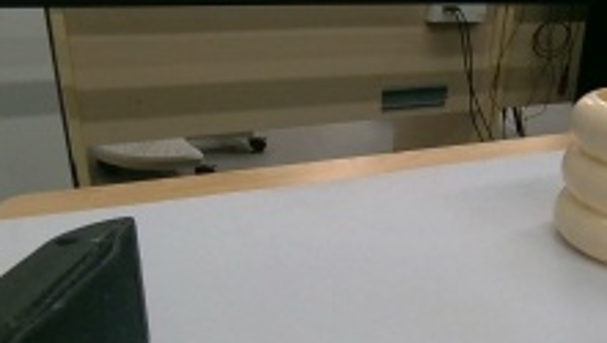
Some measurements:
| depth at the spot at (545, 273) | 356 mm. |
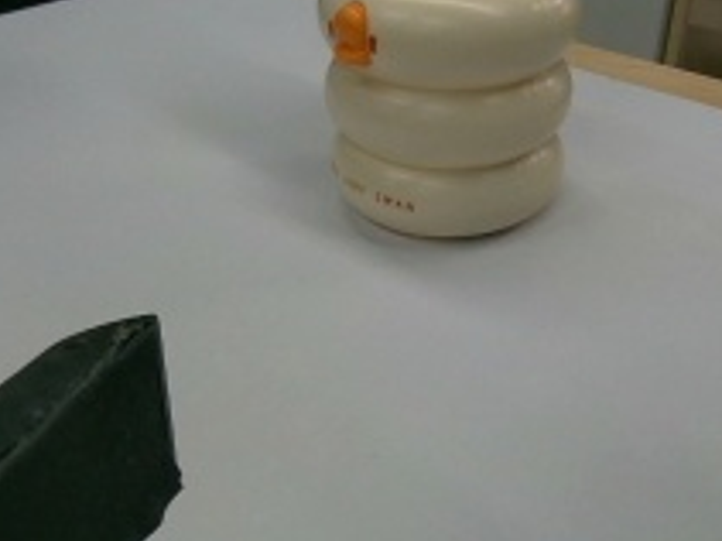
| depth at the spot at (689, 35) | 1452 mm. |
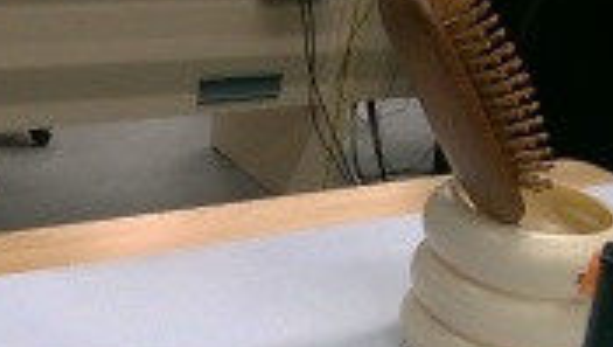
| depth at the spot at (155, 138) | 2388 mm. |
